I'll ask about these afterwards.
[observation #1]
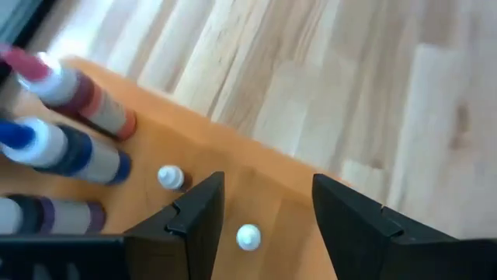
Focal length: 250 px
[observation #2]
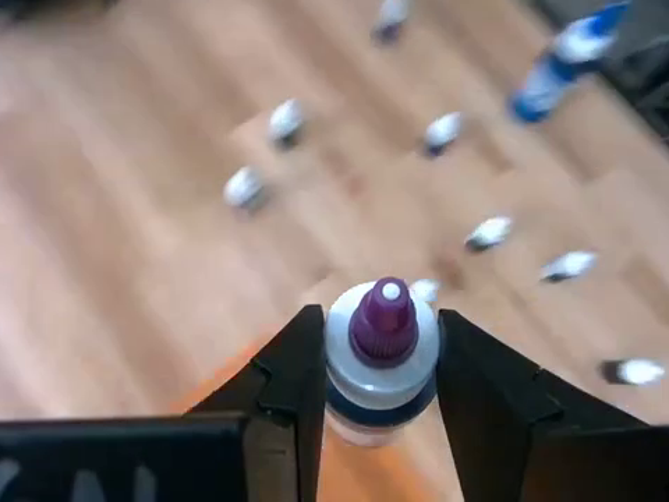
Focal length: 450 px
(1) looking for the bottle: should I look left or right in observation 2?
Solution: right
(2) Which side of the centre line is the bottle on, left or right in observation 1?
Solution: left
